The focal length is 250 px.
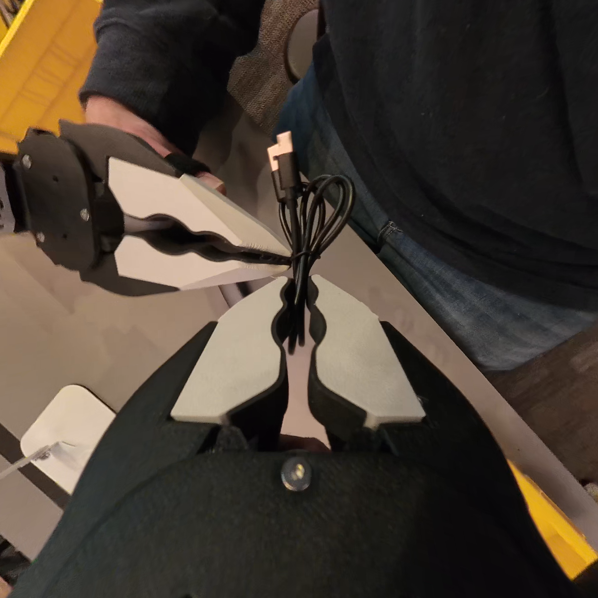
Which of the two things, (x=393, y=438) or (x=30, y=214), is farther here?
(x=30, y=214)

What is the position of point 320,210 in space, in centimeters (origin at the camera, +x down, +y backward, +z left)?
(-4.6, -12.8, -1.1)

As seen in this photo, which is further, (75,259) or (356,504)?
(75,259)

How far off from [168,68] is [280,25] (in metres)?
1.020

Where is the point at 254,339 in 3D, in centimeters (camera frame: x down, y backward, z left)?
(1.4, -8.6, 1.5)

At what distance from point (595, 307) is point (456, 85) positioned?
27.5cm

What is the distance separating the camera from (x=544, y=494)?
278 mm

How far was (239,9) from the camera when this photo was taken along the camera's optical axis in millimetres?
204

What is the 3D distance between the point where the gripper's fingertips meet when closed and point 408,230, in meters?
0.196

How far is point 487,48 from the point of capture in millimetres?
129

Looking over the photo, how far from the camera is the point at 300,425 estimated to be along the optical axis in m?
0.340

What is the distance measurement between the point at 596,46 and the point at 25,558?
2391mm

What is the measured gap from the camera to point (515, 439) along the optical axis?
0.317 meters

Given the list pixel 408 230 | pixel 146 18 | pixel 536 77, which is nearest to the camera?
pixel 536 77

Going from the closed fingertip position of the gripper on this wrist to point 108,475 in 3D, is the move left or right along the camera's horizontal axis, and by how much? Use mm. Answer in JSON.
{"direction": "left", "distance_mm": 40}

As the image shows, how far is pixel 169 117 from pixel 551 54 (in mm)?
236

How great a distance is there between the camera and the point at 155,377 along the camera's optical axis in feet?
0.240

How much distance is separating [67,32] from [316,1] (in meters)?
1.035

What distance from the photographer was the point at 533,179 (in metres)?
0.159

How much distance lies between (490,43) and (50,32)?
0.316 metres

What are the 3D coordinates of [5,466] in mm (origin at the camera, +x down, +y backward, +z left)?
(264, -397, 464)

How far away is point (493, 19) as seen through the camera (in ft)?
0.402

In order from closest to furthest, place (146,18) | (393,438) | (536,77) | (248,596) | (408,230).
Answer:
(248,596), (393,438), (536,77), (146,18), (408,230)

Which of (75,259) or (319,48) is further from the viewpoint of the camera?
(319,48)

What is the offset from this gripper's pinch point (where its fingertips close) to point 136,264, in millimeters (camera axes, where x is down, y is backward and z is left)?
(-9, 0, 93)

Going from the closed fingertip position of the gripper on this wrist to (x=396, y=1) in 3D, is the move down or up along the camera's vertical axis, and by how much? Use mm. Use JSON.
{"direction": "up", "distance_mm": 163}

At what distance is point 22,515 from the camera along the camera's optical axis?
413mm
